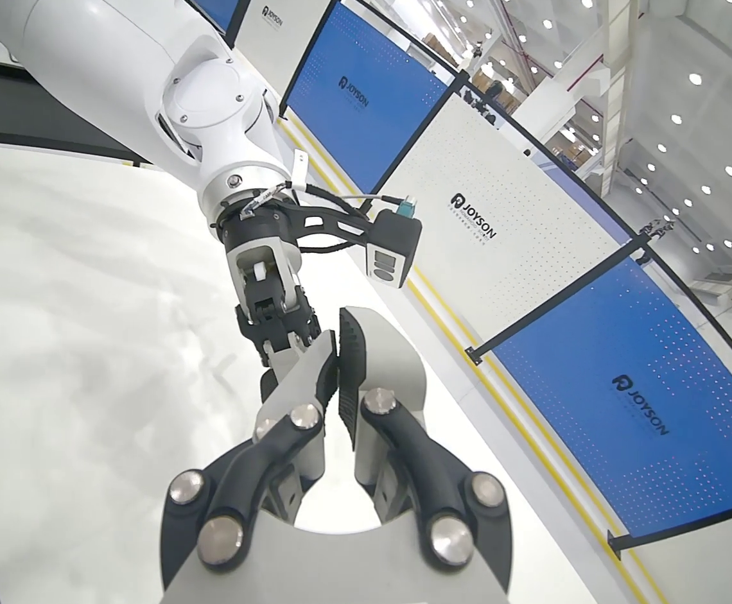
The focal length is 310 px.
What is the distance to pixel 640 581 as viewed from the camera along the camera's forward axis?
1.67 metres

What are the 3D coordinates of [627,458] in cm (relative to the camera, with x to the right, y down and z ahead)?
(143.7, 86.3, 168.0)

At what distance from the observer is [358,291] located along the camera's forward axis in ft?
1.92

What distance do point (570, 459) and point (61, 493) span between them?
229.3cm

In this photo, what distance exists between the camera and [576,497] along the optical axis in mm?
1805

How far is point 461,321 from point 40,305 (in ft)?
5.78

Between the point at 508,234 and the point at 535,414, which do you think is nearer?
the point at 508,234

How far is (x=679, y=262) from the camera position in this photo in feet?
15.16

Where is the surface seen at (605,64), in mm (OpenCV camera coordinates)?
(3337, -3307, 4235)

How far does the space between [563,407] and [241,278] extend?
2.04 meters

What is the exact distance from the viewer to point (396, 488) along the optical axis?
7.3cm

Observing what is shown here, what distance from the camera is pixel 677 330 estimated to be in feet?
4.92

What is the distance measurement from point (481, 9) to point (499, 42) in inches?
22.92

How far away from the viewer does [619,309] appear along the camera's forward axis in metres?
1.57

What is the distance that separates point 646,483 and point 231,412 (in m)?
2.33

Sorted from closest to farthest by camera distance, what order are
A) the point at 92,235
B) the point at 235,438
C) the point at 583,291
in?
the point at 235,438
the point at 92,235
the point at 583,291

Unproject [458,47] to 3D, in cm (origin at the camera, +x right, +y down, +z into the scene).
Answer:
(155.9, -429.0, 521.5)

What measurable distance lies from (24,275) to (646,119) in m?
7.06

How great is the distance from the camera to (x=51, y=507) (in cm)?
18.5

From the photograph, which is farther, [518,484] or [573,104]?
[573,104]

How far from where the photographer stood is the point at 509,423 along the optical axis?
1.86 metres

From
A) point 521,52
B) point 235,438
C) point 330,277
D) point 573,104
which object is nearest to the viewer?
point 235,438

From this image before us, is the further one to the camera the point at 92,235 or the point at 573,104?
the point at 573,104
